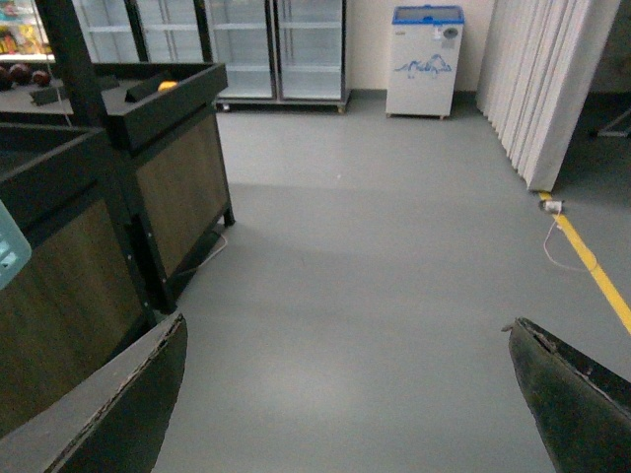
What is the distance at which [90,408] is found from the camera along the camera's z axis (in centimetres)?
6.7

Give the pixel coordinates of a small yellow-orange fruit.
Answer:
[168,85]

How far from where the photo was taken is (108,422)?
0.068 meters

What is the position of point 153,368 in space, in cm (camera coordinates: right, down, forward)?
(-3.3, 2.6, 8.0)

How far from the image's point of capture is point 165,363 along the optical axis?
0.085m

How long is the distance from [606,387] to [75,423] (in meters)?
0.094

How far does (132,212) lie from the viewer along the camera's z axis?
42.98 inches

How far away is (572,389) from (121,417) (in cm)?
8.8

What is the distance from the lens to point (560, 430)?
0.269ft

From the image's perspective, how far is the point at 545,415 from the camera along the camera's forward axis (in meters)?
0.086

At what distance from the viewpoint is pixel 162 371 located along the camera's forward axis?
8.4cm

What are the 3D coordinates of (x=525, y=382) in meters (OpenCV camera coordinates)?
(0.050, 0.034, 0.093)

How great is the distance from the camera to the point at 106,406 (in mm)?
67

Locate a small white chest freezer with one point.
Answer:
(425, 45)

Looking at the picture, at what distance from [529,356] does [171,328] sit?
0.084m
